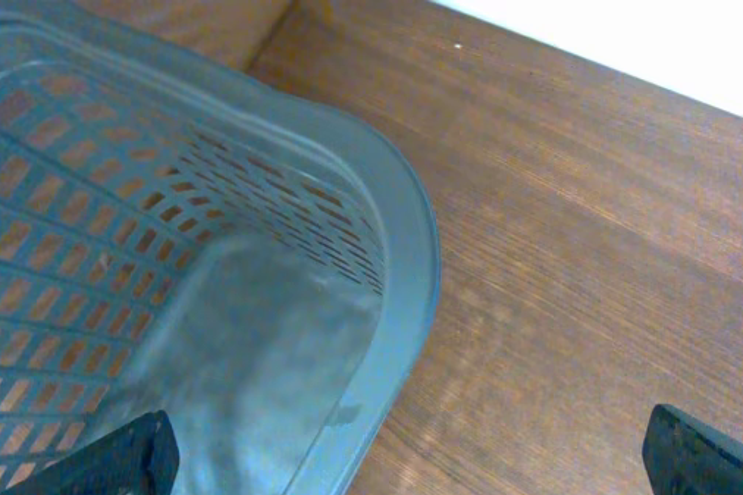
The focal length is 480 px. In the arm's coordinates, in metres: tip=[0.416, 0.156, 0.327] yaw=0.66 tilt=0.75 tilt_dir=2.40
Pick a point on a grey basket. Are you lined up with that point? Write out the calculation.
Grey basket: at (127, 154)
Spot straight below the gripper: (473, 412)
Error right in the picture ~ -0.239 m
Error up in the picture ~ 0.178 m
Picture right, in the arm's axes = (cos(yaw), sin(yaw)) = (cos(0.66), sin(0.66)) = (0.790, 0.613)
Picture up, in the arm's axes = (-sin(yaw), cos(yaw)) = (-0.613, 0.790)
Move = error right * picture right + error up * picture up = -0.239 * (0.790, 0.613) + 0.178 * (-0.613, 0.790) = (-0.298, -0.006) m
New position = tip + move = (0.416, 0.156) + (-0.298, -0.006) = (0.118, 0.150) m
Length of the move = sqrt((-0.298)**2 + (-0.006)**2) = 0.298 m
Lined up (within 0.02 m)? 0.298 >= 0.02, so no
